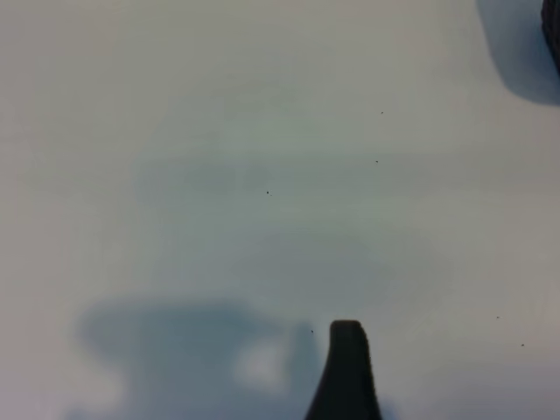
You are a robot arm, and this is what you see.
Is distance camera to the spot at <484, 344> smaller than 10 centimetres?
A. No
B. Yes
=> A.
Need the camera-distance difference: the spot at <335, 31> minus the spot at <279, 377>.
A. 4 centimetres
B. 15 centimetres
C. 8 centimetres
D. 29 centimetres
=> B.
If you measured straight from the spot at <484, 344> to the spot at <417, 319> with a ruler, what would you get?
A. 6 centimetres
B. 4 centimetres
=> B.
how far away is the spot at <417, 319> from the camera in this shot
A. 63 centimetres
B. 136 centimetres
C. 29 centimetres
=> C.
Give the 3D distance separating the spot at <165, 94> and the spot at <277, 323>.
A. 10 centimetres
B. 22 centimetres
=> B.
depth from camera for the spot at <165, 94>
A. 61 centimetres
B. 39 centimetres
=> B.
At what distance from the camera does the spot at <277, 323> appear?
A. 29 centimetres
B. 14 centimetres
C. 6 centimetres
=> A.
